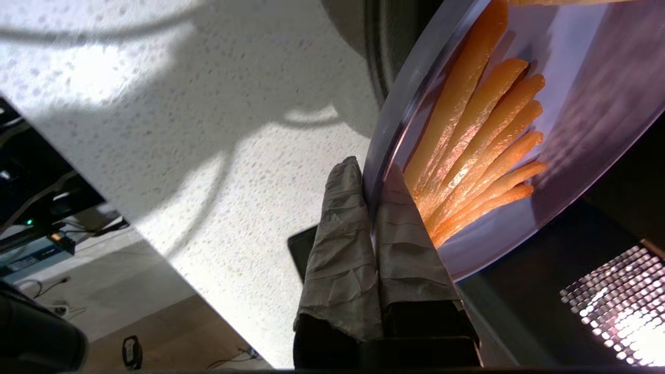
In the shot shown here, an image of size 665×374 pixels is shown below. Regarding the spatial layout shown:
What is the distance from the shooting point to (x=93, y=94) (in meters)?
0.181

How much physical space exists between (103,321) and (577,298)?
1.813m

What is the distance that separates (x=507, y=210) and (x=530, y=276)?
0.043 metres

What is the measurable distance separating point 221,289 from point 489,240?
0.264 metres

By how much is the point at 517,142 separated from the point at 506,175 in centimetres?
2.1

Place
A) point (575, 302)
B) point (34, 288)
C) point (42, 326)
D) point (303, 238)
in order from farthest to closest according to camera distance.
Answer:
point (34, 288)
point (42, 326)
point (303, 238)
point (575, 302)

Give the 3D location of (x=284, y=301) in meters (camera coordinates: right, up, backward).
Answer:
(-0.060, -0.141, -0.426)

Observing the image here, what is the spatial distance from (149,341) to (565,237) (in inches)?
75.11

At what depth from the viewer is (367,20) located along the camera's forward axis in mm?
220

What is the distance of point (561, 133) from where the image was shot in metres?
0.191

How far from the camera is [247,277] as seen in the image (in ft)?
1.170

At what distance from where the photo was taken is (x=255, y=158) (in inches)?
10.04

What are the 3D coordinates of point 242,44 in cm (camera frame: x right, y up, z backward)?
(-5.2, 8.4, -19.6)

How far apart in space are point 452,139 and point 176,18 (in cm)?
14.9

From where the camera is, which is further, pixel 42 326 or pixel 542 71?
pixel 42 326

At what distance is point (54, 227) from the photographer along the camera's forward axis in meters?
0.839

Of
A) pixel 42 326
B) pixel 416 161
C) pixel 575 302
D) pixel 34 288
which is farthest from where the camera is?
pixel 34 288

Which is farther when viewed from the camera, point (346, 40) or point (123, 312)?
point (123, 312)

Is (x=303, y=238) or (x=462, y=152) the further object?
(x=303, y=238)

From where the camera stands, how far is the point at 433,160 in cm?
14.2

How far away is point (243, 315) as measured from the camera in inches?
15.97

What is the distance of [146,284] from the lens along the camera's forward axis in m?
1.468

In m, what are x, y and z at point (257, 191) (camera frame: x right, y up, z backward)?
(-0.061, -0.002, -0.280)
